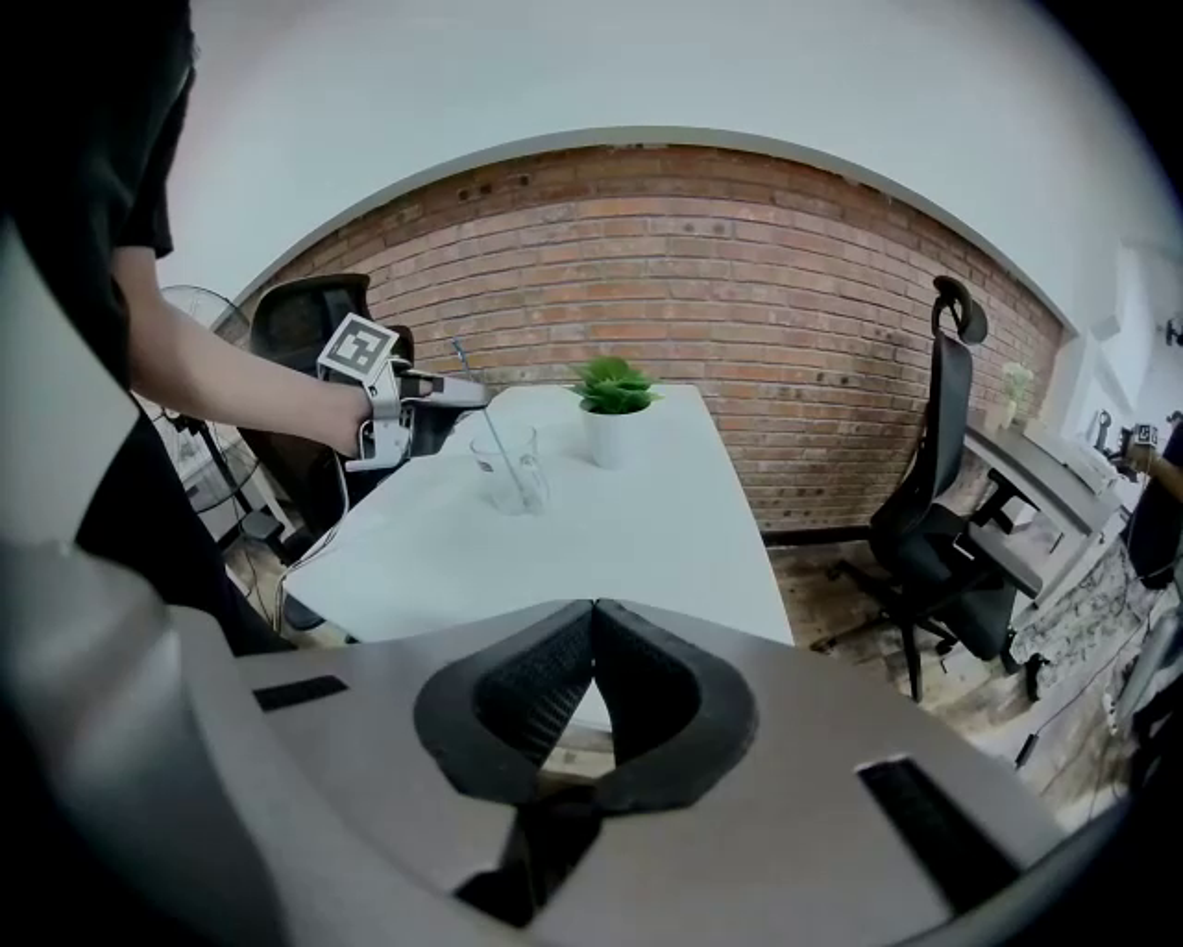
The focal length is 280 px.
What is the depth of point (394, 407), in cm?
25.2
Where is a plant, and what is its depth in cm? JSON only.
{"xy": [610, 385], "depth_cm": 37.1}
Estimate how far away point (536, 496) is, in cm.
35.1
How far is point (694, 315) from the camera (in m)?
0.736
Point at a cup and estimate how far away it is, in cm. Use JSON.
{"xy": [514, 489], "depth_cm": 33.6}
